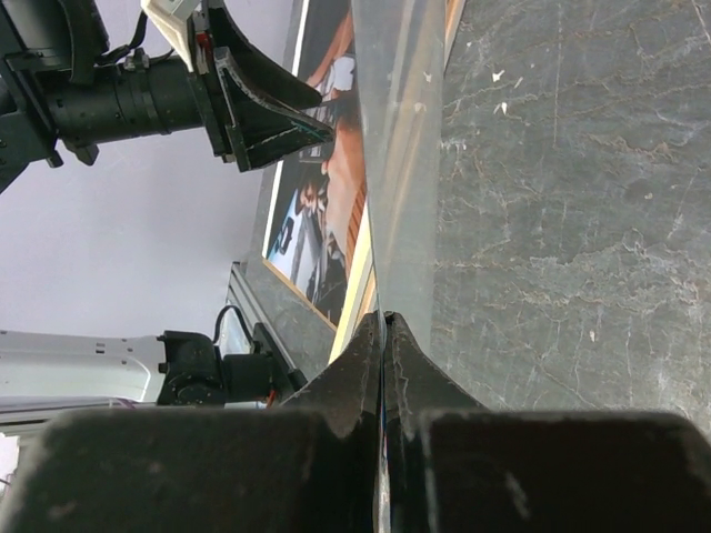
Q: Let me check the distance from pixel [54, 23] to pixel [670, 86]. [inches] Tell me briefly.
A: Just about 14.7 inches.
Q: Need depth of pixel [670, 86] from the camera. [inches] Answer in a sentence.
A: The depth is 8.4 inches.
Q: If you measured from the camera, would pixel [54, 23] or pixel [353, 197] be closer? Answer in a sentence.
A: I'd say pixel [54, 23].
